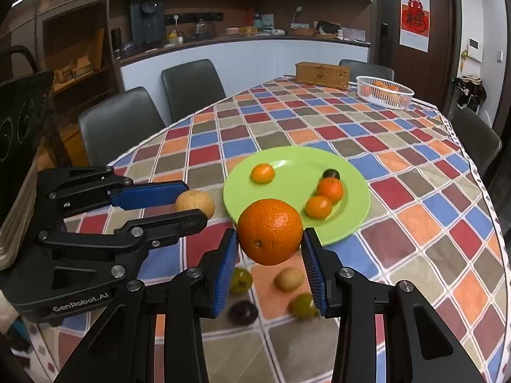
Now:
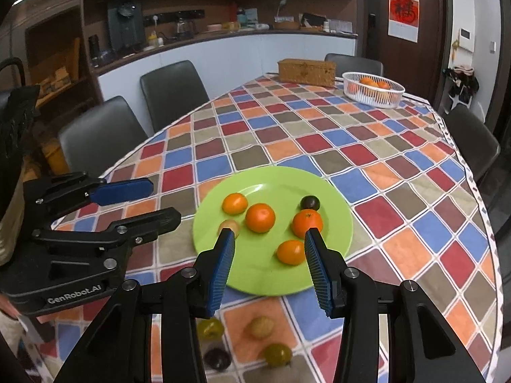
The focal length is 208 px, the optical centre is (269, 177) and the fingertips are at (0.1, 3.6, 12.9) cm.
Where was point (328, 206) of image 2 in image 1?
[346, 179]
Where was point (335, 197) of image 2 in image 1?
[352, 173]
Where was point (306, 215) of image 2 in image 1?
[329, 181]
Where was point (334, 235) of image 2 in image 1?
[354, 201]
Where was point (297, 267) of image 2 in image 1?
[323, 220]
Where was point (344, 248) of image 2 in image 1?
[362, 214]
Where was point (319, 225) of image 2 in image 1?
[341, 190]
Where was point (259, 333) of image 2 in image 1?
[287, 285]
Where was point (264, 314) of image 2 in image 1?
[293, 265]
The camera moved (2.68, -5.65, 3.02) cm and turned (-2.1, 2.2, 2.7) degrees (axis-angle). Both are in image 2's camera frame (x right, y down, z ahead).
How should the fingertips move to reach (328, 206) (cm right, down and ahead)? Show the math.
Same point in image 1: (346, 179)
Lens distortion: small
Corrected for the turn = (346, 179) rotated by (2.1, -2.2, -2.7) degrees = (337, 168)
Disparity in y = 168 - 206 = -38 px
Pixels from centre = 168 - 177 = -9 px
Depth = (focal length * move down - pixels from centre * move ahead) / disparity = (208 * (-5.65) - (-9) * 3.02) / (-38) = (-1175.2 - (-27.18)) / (-38) = -1148.02 / (-38) = 30.2 cm
Right of the camera: about 8.8 cm
Down from the camera: about 4.3 cm
Offset = (right, down, depth) - fingertips = (8.8, 4.3, 30.2) - (0.1, 3.6, 12.9) = (8.7, 0.7, 17.3) cm
Between the fingers? no
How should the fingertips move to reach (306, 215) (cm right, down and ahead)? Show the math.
Same point in image 1: (329, 181)
Lens distortion: small
Corrected for the turn = (329, 181) rotated by (2.1, -2.2, -2.7) degrees = (320, 171)
Disparity in y = 171 - 215 = -44 px
Pixels from centre = 171 - 177 = -6 px
Depth = (focal length * move down - pixels from centre * move ahead) / disparity = (208 * (-5.65) - (-6) * 3.02) / (-44) = (-1175.2 - (-18.12)) / (-44) = -1157.08 / (-44) = 26.3 cm
Right of the camera = (x - centre x) * depth / focal length = (306 - 269) * 26.3 / 208 = 4.7 cm
Down from the camera = (y - centre y) * depth / focal length = (215 - 177) * 26.3 / 208 = 4.8 cm
Offset = (right, down, depth) - fingertips = (4.7, 4.8, 26.3) - (0.1, 3.6, 12.9) = (4.6, 1.2, 13.4) cm
Between the fingers? no
